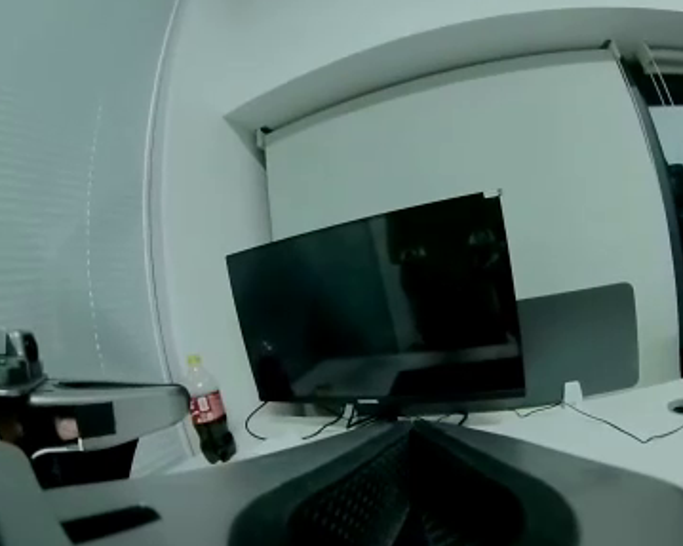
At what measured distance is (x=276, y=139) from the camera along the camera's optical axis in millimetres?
1109

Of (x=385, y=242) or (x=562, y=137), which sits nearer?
(x=385, y=242)

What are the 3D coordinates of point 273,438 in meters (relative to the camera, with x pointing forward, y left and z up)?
(0.698, 0.193, -0.423)

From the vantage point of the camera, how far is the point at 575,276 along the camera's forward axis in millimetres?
618

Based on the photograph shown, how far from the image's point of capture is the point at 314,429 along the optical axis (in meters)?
0.710

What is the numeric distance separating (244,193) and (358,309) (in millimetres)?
749

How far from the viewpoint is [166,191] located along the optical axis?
80.7cm

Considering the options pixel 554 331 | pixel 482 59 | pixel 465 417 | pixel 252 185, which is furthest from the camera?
pixel 252 185

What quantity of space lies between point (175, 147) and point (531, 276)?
3.698 feet

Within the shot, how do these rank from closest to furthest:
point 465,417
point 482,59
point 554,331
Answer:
point 554,331
point 465,417
point 482,59

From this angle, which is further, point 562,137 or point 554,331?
point 562,137

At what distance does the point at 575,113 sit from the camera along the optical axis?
61.0 centimetres

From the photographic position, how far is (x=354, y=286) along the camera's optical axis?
554 mm

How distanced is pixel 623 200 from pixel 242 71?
136.5cm

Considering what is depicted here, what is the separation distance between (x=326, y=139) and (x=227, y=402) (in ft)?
2.999

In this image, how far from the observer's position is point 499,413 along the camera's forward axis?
21.14 inches

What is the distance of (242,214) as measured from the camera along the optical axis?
105.2 centimetres

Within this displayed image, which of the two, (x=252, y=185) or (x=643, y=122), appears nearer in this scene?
(x=643, y=122)

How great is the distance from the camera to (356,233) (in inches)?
21.37

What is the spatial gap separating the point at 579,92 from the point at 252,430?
1395 millimetres

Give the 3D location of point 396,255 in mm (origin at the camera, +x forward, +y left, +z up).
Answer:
(507, -97, 31)

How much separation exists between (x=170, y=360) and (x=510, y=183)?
1059mm

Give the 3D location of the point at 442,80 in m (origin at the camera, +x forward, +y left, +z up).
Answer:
(0.806, -0.297, 0.634)
